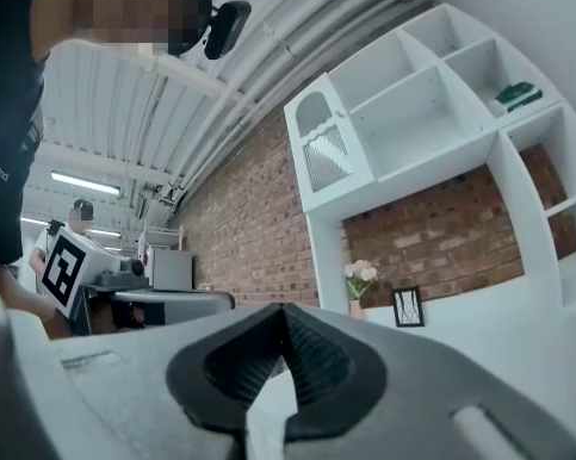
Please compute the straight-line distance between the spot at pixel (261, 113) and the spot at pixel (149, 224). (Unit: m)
4.168
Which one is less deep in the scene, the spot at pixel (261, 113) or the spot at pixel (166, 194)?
spot at pixel (261, 113)
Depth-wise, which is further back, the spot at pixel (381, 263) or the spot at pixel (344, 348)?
spot at pixel (381, 263)
